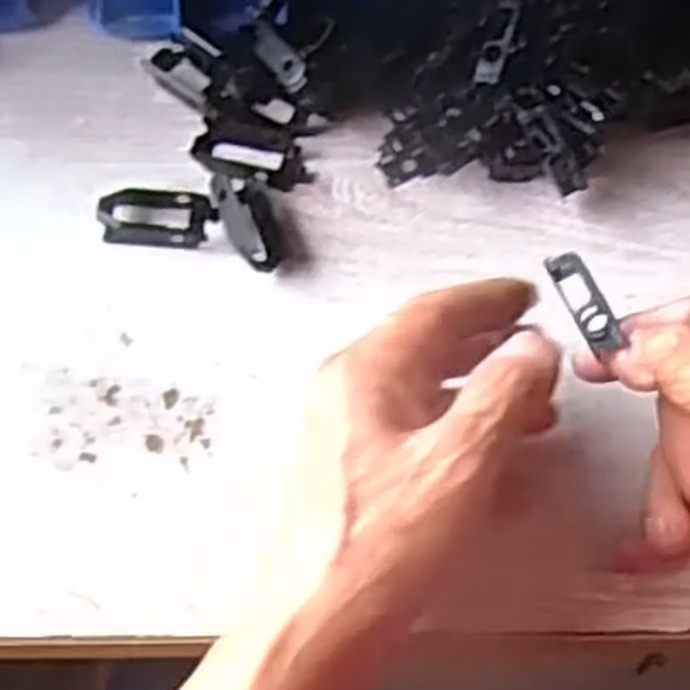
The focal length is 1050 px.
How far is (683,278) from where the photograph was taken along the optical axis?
1.483 ft

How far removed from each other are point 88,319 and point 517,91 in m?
0.201

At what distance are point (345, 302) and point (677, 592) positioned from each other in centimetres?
16.9

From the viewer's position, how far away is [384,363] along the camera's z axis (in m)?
0.336

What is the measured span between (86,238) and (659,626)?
0.903ft

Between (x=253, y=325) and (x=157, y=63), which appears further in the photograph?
(x=157, y=63)

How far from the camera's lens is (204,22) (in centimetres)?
49.0

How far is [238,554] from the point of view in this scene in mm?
381

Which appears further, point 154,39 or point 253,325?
point 154,39

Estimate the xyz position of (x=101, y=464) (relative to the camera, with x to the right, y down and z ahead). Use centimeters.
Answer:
(-9.4, 4.6, 39.4)

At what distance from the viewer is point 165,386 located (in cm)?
41.2

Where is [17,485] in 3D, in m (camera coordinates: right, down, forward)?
(-0.124, 0.053, 0.386)

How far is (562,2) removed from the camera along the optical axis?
0.458 metres

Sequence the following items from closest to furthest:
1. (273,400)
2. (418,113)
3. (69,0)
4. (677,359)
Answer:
(677,359)
(273,400)
(418,113)
(69,0)

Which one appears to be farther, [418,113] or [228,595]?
[418,113]

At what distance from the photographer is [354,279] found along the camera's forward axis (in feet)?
1.449

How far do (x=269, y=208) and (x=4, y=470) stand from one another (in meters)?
0.158

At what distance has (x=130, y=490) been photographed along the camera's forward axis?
0.390 m

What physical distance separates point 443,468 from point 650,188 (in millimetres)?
226

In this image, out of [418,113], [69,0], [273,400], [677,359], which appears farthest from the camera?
[69,0]

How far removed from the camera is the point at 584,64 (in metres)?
0.439

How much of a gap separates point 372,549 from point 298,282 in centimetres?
16.6

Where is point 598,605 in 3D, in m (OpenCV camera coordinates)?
(0.091, 0.094, 0.382)
